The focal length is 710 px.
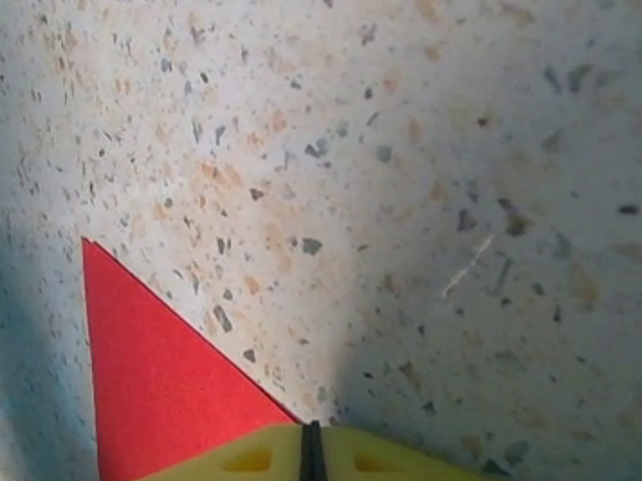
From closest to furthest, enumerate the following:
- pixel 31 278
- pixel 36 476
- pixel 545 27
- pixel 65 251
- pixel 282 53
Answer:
pixel 545 27 < pixel 282 53 < pixel 65 251 < pixel 31 278 < pixel 36 476

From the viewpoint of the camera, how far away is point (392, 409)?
0.287 ft

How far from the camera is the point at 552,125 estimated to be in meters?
0.061

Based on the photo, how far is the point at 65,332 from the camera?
0.562 feet

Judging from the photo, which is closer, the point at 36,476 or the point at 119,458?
the point at 119,458

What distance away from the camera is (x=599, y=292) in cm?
6.2

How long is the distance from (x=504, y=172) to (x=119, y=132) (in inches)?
3.07

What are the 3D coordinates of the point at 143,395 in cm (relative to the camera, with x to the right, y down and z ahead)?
(-3.6, 3.1, 14.4)

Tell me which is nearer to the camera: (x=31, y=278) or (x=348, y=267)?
(x=348, y=267)

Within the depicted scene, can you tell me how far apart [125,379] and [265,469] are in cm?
8.0

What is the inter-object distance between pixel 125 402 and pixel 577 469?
0.353 ft

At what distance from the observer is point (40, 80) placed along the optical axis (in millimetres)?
143

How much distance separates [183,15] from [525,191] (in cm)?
5.8

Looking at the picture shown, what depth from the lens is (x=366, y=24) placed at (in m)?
0.073

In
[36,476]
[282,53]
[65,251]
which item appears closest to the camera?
[282,53]

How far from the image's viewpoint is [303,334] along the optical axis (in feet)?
0.318

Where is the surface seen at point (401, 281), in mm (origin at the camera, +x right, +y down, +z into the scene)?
(9, 5, 80)

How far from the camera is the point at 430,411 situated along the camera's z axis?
0.271 feet

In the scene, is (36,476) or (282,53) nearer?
(282,53)

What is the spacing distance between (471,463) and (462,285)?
0.021 m

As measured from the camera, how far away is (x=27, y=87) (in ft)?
0.489

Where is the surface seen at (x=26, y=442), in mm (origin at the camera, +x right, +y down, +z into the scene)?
(-95, 65, 227)

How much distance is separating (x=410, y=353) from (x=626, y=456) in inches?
1.00
